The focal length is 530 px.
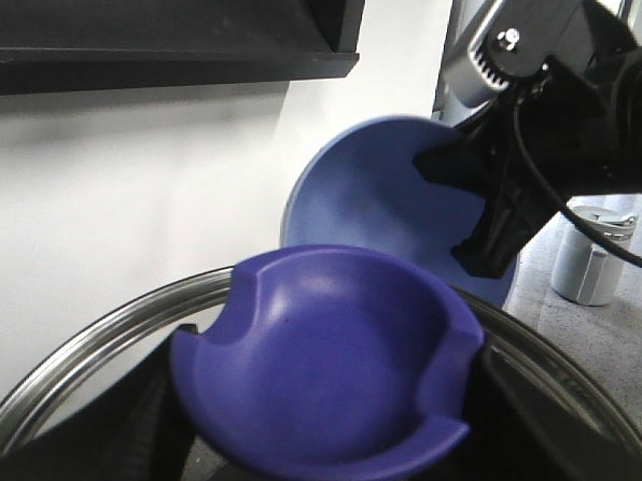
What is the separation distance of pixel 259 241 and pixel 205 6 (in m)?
0.259

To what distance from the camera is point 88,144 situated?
362mm

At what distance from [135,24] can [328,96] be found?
301 millimetres

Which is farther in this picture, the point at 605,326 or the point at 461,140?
the point at 605,326

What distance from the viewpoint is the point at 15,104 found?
0.315 m

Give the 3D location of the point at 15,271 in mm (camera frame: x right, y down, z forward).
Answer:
(-196, 20, 348)

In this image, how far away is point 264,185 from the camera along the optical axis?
1.760 feet

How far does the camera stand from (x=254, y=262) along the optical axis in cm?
11.9

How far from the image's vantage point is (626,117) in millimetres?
226

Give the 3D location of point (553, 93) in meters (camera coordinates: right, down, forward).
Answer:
(0.107, -0.068, 0.241)

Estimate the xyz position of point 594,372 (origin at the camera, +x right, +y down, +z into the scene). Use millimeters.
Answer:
(312, 151, 618)

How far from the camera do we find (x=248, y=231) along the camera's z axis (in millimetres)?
538

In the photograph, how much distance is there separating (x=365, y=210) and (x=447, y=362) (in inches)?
9.50

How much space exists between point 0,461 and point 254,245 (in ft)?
1.606

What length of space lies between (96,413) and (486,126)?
249mm

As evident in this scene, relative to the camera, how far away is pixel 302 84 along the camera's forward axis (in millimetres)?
539

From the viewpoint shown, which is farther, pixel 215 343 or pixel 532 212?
pixel 532 212

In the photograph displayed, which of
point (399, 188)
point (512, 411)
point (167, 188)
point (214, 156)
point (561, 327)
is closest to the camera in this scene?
point (512, 411)

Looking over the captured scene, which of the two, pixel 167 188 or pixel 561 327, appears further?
pixel 561 327

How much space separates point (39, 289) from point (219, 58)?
0.647 feet

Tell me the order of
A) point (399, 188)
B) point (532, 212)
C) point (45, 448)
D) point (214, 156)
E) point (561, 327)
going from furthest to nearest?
point (561, 327) → point (214, 156) → point (399, 188) → point (532, 212) → point (45, 448)

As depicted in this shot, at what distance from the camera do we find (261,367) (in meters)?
0.105

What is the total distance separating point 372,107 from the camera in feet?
2.213
